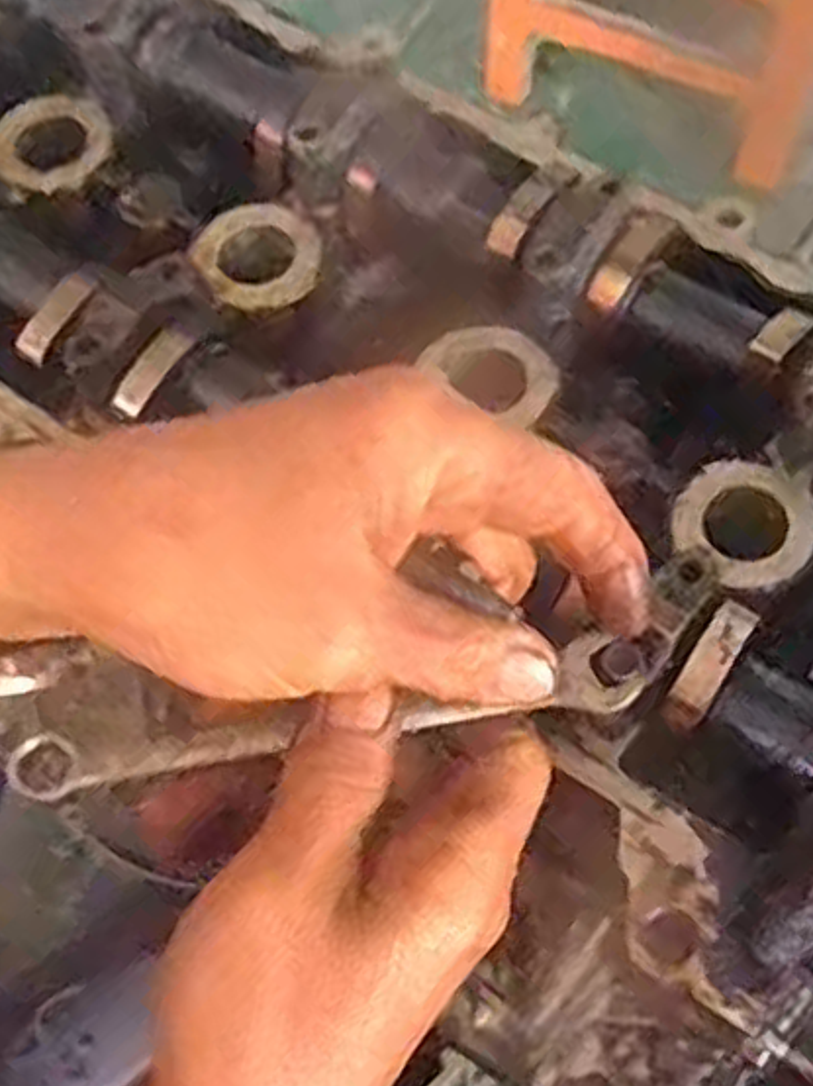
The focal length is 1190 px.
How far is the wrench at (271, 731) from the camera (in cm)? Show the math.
Opposite edges: (13, 750), (640, 654)
Real size across the view: about 15.1 cm
Size in pixels = sqrt((640 - 13)^2 + (750 - 654)^2) = 634 px
Distance from the camera = focal length * real size / size in pixels = 1190 * 15.1 / 634 = 28.3 cm
